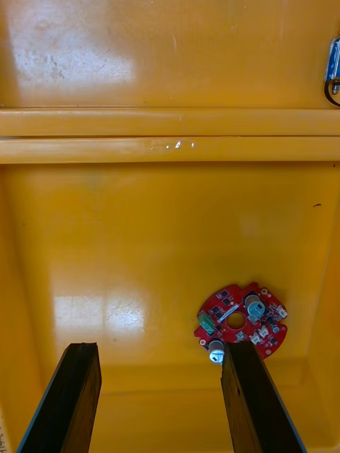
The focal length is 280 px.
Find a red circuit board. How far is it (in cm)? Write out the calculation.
Position in the image: (267, 333)
Edge pixels: (199, 310), (285, 324)
Size in the image = √((285 - 199)² + (324 - 310)²) = 87 px
Physical size ≈ 8.8 cm
Depth = focal length × physical size / size in the image = 280 × 8.8 / 87 = 28.3 cm
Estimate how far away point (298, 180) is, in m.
0.247
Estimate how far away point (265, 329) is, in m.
0.281
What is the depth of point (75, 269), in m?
0.268
